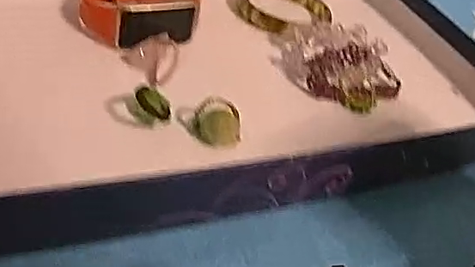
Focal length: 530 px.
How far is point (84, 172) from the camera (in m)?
0.20
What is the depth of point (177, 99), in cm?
24.4
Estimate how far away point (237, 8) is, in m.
0.32
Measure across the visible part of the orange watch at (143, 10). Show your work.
True span: about 6.2 cm
Edges: (79, 10), (198, 10)
Span in pixels = 198 - 79 = 119 px
